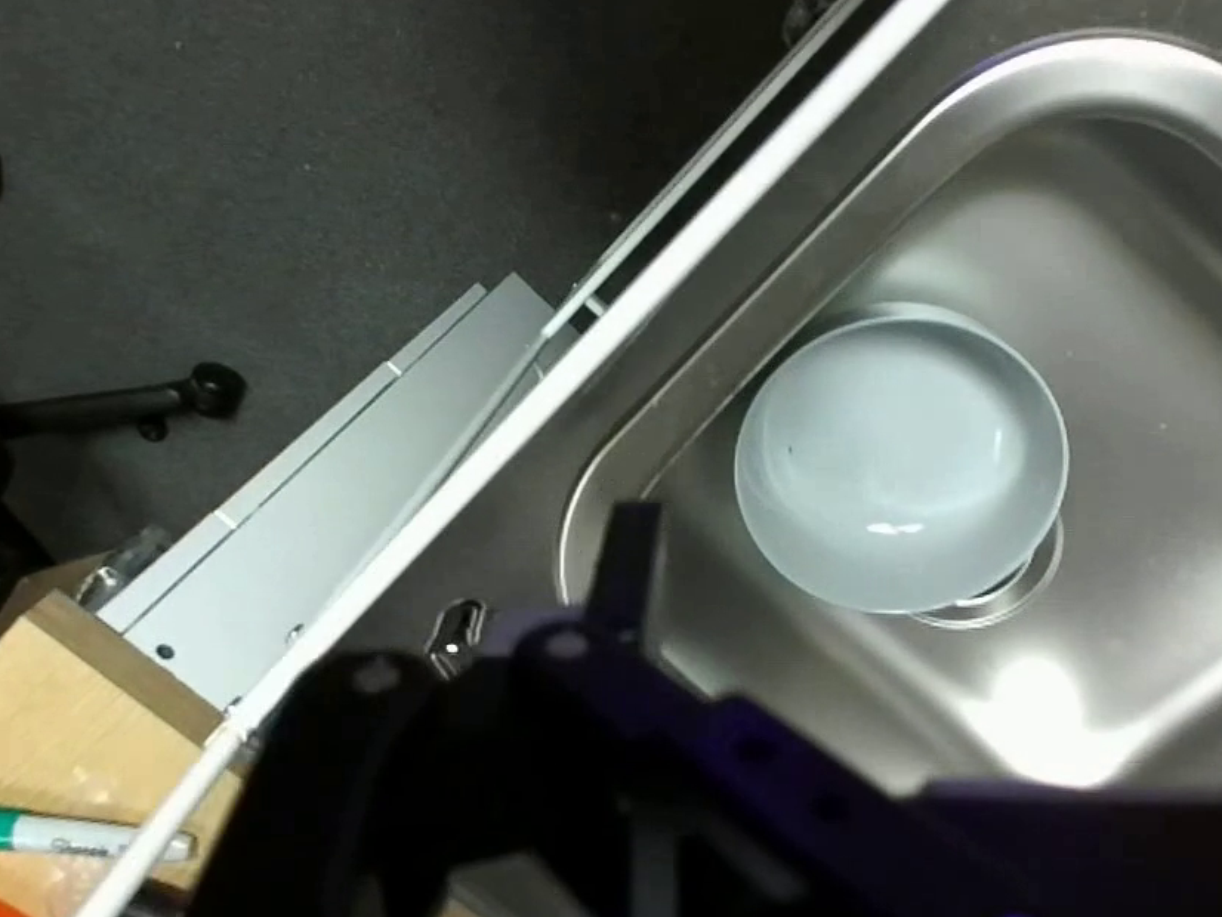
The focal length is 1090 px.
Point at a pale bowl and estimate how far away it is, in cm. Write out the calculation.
Location: (903, 460)
Edges: (814, 596), (989, 333)
Apparent size = √((989 - 814)² + (596 - 333)²) = 316 px
Actual size ≈ 17.7 cm
Distance = focal length × actual size / apparent size = 1090 × 17.7 / 316 = 61.1 cm
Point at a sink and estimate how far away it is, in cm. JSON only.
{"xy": [1193, 309], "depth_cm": 59.7}
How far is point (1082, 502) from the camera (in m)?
0.65
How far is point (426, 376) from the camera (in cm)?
101.0
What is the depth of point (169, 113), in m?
1.36
